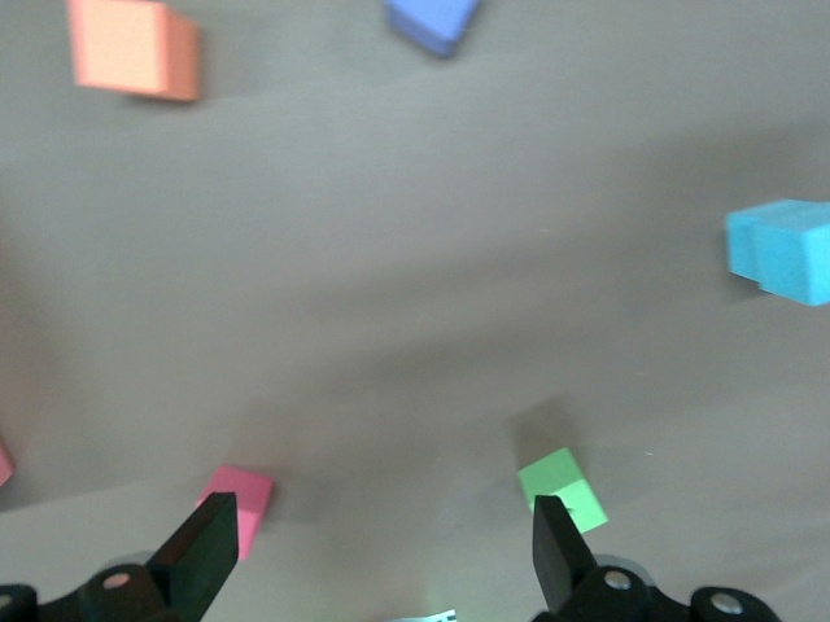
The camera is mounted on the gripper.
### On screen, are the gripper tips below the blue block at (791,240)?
Yes.

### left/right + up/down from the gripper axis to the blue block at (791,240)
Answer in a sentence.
In the end effector's frame, pointing the fingers straight at the blue block at (791,240) calls for a shift of 0.303 metres right and 0.102 metres up.

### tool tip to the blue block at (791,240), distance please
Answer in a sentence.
The blue block at (791,240) is located 0.398 metres from the end effector's fingertips.

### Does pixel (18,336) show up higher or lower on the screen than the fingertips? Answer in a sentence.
Pixel (18,336) is higher in the picture.

